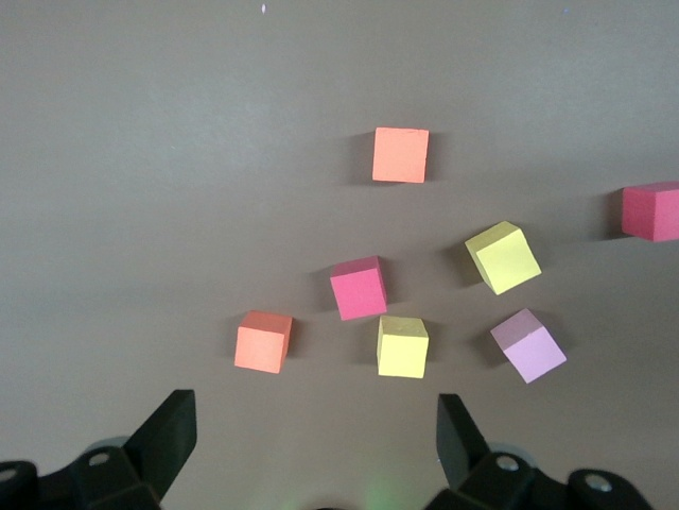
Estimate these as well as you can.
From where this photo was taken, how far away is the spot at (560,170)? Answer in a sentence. It's roughly 0.525 meters from the lens.
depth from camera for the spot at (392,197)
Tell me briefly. 0.545 meters or so.
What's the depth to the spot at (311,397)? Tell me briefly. Approximately 0.631 meters.
